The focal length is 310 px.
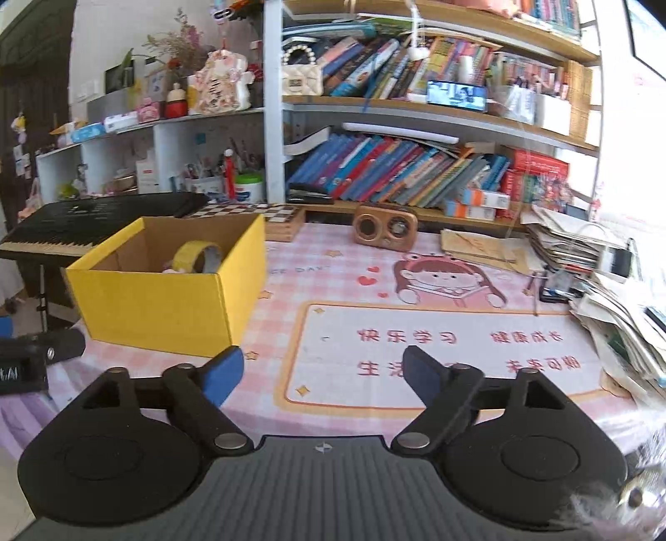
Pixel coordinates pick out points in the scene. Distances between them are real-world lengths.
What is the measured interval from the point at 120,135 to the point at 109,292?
1114mm

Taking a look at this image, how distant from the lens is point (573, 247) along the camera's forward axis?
540 mm

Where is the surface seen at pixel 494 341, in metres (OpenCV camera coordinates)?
(0.244, 0.092, 0.384)

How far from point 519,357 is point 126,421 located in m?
0.439

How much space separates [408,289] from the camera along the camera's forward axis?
509 millimetres

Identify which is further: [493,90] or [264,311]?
[493,90]

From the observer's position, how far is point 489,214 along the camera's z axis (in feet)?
2.462

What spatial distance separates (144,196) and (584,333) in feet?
3.774

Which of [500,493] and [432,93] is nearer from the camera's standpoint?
[500,493]

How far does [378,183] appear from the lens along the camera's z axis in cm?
81.8

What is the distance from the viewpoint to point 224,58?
61.6 centimetres

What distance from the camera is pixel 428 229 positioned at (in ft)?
2.634

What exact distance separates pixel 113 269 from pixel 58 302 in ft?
5.919

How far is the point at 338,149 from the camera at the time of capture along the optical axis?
0.792 meters

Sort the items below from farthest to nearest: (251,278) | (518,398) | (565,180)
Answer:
(565,180) > (251,278) > (518,398)

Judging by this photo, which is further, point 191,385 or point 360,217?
point 360,217

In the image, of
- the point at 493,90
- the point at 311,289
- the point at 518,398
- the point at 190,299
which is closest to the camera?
the point at 518,398

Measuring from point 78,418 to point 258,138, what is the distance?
106.9 centimetres

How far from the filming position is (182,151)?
3.145ft

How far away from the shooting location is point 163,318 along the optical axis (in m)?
0.329

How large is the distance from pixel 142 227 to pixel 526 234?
3.016 ft

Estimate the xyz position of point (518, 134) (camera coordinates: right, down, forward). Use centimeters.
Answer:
(55.6, -40.5, 68.6)

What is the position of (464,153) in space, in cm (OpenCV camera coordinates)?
(38.9, -33.7, 73.8)
